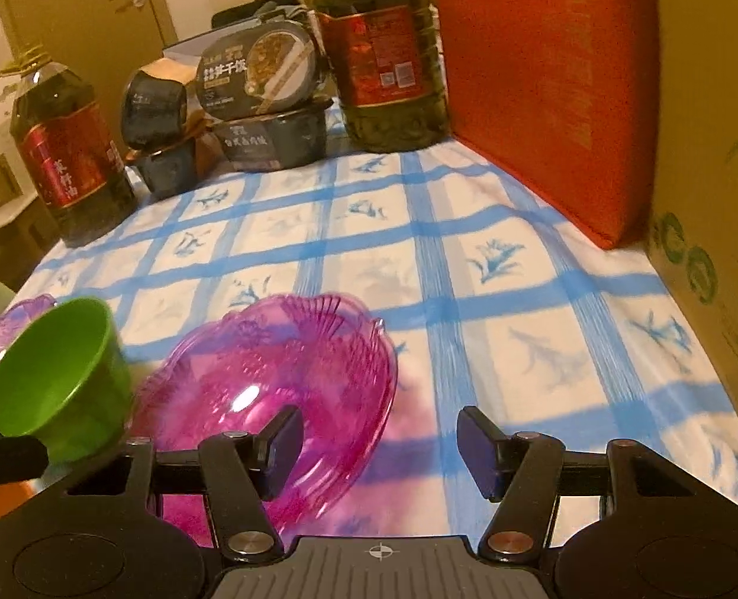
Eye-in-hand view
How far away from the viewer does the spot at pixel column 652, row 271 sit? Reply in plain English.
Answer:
The spot at pixel column 652, row 271 is at a depth of 0.328 meters.
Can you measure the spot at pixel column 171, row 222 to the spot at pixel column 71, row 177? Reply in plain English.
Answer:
The real-world distance between the spot at pixel column 171, row 222 and the spot at pixel column 71, row 177 is approximately 0.200 meters.
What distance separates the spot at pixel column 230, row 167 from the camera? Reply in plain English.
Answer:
The spot at pixel column 230, row 167 lies at roughly 0.671 meters from the camera.
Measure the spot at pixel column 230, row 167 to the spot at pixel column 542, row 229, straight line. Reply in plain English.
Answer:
The real-world distance between the spot at pixel column 230, row 167 and the spot at pixel column 542, row 229 is approximately 0.501 meters.
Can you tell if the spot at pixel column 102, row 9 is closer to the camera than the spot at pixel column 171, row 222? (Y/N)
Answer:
N.
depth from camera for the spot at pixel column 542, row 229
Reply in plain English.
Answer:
The distance from the camera to the spot at pixel column 542, row 229 is 0.387 meters.
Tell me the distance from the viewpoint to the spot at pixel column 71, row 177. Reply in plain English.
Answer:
The spot at pixel column 71, row 177 appears at a camera distance of 0.550 meters.
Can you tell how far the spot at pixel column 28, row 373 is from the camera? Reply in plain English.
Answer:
From where the picture was taken, the spot at pixel column 28, row 373 is about 0.307 meters away.
